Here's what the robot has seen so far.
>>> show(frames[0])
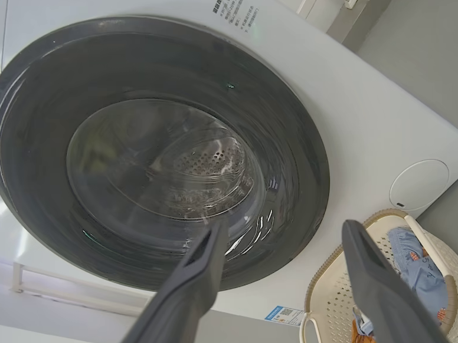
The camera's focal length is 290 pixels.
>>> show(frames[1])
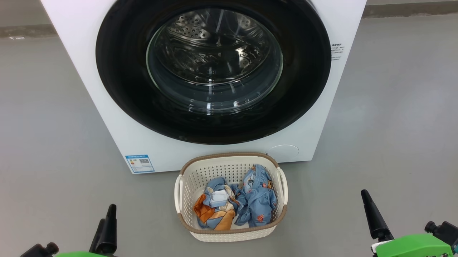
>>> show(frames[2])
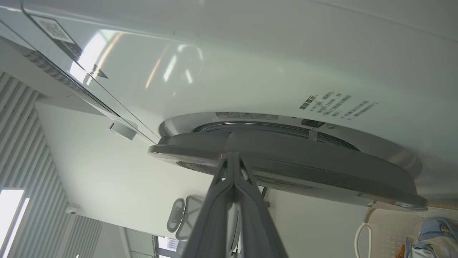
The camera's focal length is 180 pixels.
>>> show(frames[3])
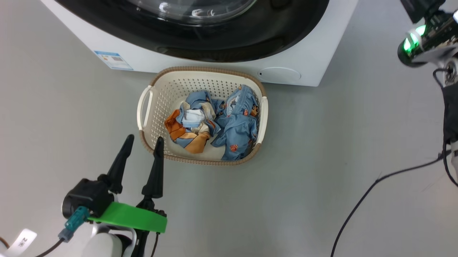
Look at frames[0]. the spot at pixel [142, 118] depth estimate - 427 millimeters.
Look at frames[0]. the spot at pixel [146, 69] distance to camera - 346 millimeters.
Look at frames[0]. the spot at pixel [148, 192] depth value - 526 millimeters.
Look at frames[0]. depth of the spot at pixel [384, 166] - 434 millimeters.
